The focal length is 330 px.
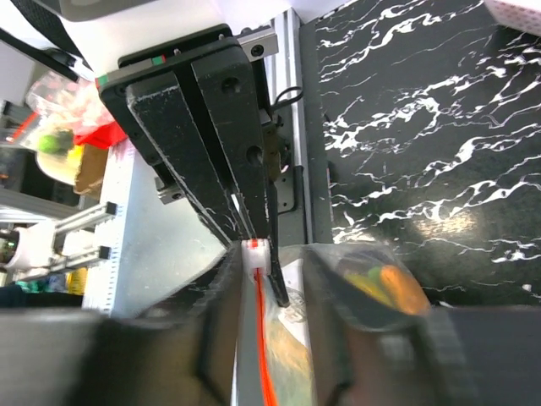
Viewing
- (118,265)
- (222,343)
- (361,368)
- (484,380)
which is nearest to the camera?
(484,380)

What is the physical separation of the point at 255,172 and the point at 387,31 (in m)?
0.454

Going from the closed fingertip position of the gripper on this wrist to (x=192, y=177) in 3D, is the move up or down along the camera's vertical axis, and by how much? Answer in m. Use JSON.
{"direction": "up", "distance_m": 0.033}

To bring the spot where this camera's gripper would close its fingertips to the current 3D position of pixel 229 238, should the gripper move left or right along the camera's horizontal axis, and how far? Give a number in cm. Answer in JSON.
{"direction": "left", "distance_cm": 2.0}

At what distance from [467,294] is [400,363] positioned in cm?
36.6

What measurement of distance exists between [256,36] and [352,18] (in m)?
0.478

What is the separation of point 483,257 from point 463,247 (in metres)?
0.021

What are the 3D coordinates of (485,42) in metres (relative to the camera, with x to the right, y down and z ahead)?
(0.261, -0.202, 0.404)

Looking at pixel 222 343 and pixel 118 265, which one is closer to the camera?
pixel 222 343

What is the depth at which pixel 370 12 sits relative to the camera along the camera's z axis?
1.706 feet

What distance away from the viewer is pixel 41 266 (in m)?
0.859

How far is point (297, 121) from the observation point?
536 millimetres

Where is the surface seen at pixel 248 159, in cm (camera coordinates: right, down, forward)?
(-1.2, -2.1, 15.1)

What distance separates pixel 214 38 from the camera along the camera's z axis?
139mm

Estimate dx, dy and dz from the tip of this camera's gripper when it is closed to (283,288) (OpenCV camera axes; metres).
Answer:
(0.007, 0.023, 0.023)

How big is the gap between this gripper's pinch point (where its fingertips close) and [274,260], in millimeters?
20

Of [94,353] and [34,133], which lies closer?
[94,353]

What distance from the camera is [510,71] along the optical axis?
14.91 inches

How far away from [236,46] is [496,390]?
5.34 inches

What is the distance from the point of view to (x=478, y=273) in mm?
342

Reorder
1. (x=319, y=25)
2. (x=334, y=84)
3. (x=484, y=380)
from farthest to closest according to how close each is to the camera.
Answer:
(x=319, y=25)
(x=334, y=84)
(x=484, y=380)

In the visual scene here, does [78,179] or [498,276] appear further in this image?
[78,179]

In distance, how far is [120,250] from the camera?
72.8 cm

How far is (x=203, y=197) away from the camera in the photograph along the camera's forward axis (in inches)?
6.03

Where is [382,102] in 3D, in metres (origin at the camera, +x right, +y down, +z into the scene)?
(0.152, -0.146, 0.462)

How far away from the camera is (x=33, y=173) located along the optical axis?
2316 millimetres

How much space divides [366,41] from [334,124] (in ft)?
0.469
